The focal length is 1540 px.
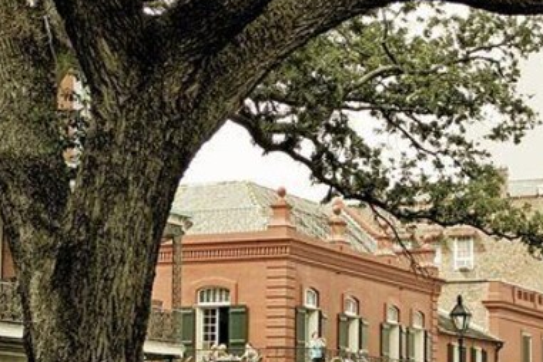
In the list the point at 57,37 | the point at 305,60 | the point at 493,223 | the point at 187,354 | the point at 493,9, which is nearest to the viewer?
the point at 493,9

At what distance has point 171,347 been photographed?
3076cm

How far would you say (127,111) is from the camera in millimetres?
11263

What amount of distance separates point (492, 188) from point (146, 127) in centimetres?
1027

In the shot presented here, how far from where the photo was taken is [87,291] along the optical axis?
11219 mm

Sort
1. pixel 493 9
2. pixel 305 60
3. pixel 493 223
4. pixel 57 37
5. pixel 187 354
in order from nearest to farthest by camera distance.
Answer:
1. pixel 493 9
2. pixel 57 37
3. pixel 305 60
4. pixel 493 223
5. pixel 187 354

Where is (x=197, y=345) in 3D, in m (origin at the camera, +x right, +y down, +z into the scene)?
(-1.96, 4.36, 40.71)

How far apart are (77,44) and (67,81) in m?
21.8

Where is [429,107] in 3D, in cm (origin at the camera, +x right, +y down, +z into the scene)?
(196, -91, 1906)

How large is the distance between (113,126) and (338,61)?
7.53m

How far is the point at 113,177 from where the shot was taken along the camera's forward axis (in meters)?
11.2

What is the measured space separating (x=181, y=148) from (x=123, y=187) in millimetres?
538

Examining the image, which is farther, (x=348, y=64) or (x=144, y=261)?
(x=348, y=64)

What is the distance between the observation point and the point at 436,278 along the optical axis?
4648cm

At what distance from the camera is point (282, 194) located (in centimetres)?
4141

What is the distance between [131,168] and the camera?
11.2 metres

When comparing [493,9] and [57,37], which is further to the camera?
[57,37]

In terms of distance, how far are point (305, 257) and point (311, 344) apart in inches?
95.3

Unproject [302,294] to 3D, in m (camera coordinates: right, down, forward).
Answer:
(0.83, 3.02, 40.90)

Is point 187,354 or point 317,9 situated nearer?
point 317,9

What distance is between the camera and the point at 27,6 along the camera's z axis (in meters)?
12.5

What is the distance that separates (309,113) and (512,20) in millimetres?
3836

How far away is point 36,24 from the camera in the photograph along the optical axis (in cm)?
1241
